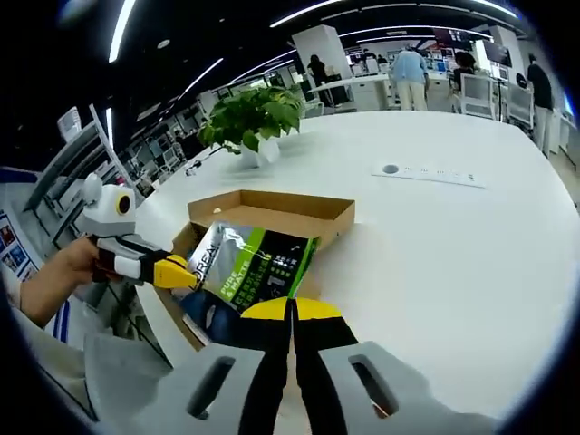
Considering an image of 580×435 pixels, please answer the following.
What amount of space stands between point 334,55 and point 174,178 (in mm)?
5098

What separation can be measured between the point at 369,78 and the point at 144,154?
6435 mm

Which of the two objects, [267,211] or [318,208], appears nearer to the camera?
[318,208]

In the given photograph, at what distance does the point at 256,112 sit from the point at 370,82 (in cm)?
261.6

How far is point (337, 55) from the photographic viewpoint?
3693 millimetres

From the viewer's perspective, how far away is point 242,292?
15.5 cm

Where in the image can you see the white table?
(453, 254)

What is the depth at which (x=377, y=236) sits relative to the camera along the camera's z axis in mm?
292

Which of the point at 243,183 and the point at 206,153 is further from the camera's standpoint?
the point at 206,153

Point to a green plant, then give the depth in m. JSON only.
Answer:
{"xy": [254, 115], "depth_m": 0.543}

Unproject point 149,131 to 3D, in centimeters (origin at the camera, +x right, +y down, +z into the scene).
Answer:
(-461.1, -269.3, 452.4)

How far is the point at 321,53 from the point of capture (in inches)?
147.05

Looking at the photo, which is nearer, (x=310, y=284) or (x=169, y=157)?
(x=310, y=284)

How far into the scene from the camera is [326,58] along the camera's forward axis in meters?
3.799

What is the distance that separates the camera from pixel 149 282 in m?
0.152

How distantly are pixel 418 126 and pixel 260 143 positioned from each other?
59.0 cm

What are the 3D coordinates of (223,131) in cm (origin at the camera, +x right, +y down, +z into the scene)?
(-21.9, -26.9, 55.5)

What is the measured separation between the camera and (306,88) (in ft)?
14.988

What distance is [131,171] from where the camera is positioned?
4221 millimetres
